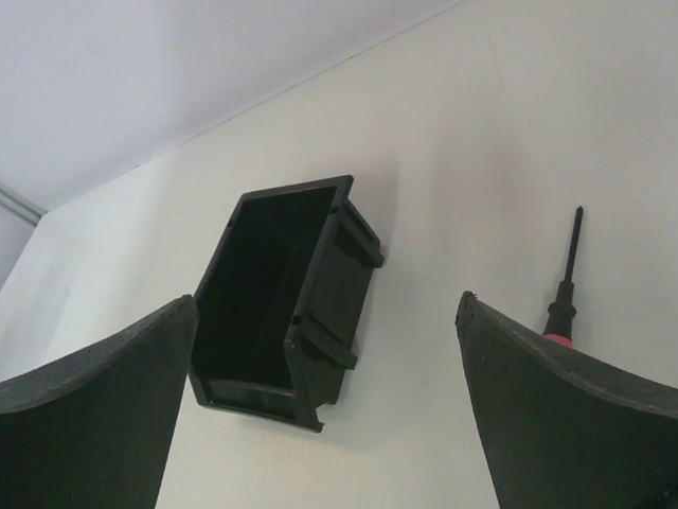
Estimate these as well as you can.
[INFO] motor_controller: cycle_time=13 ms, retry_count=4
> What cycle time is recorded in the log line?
The recorded cycle time is 13 ms.
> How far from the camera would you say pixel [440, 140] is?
About 41.3 cm.
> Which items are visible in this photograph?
A black plastic bin, a screwdriver and two dark gripper fingers are visible on or above a pale surface.
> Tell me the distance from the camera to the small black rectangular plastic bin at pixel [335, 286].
About 32.5 cm.
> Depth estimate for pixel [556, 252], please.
About 30.1 cm.
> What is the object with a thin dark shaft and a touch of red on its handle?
It is a screwdriver.
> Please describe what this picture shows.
The picture shows an empty black plastic bin and a partly hidden screwdriver on a pale tabletop, with two dark gripper fingers in the foreground.
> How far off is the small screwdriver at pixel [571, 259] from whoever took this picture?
About 29.2 cm.
